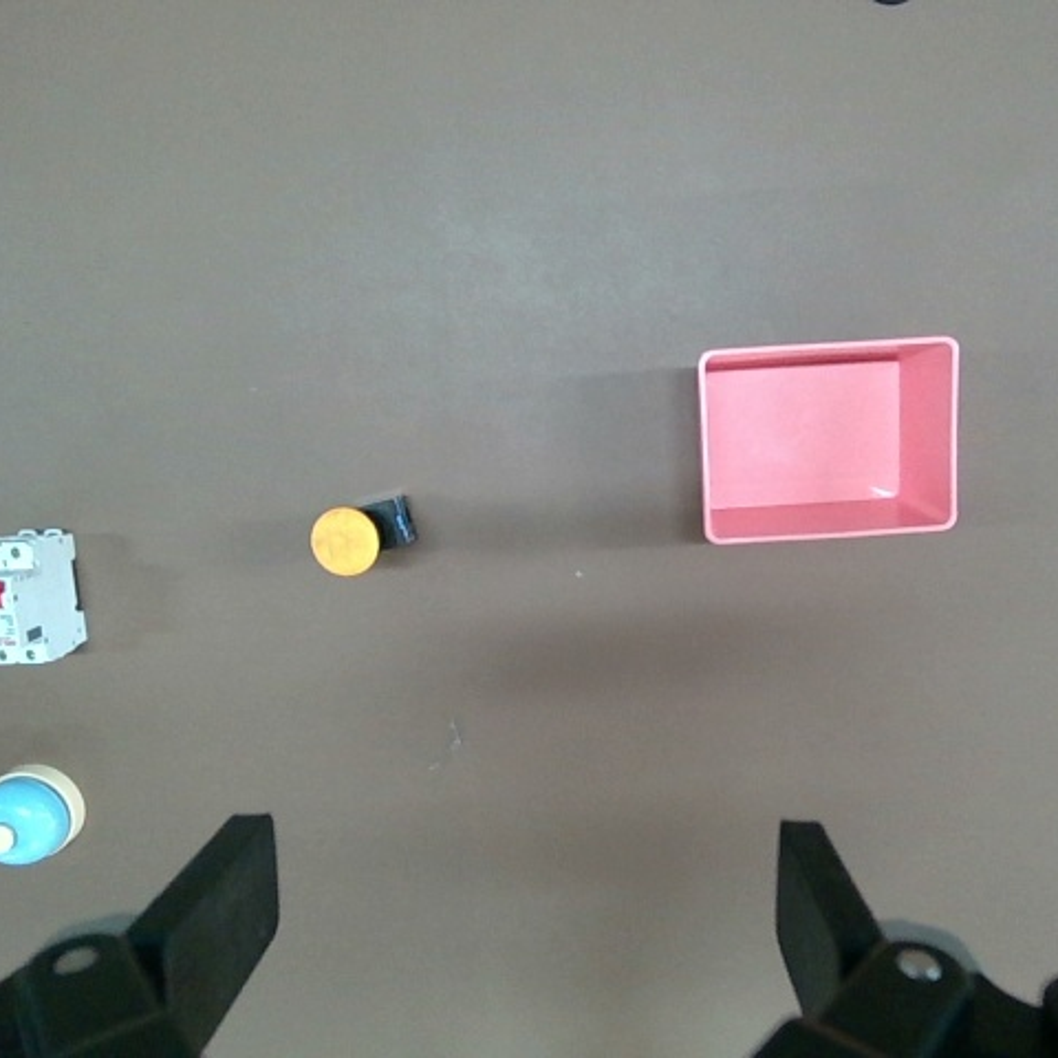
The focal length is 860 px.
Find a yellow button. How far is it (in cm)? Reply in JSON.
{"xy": [344, 534], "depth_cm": 47.7}
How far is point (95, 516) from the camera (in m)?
0.553
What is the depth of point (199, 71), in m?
0.506
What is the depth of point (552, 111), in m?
0.510
